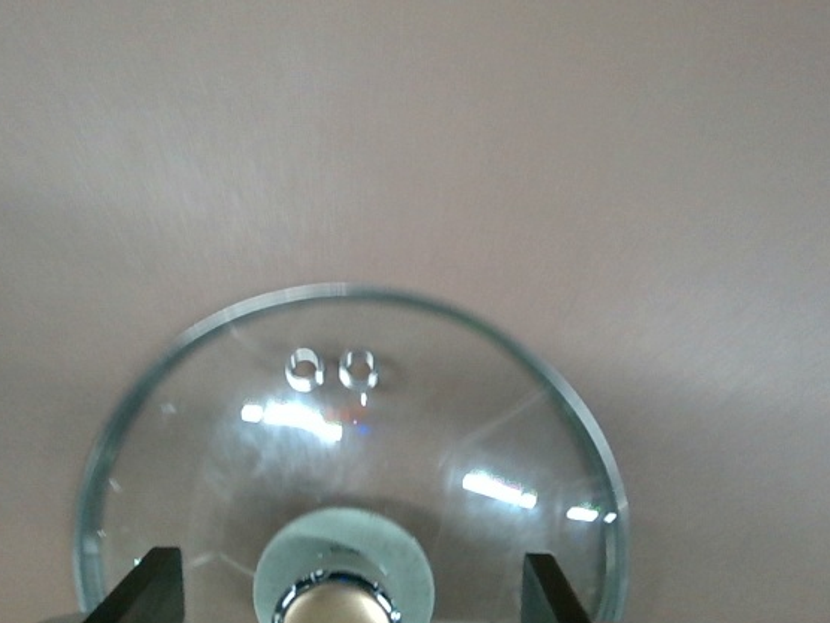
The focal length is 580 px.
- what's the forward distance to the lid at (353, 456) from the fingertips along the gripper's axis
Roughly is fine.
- about 9 centimeters
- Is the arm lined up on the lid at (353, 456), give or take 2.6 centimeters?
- yes
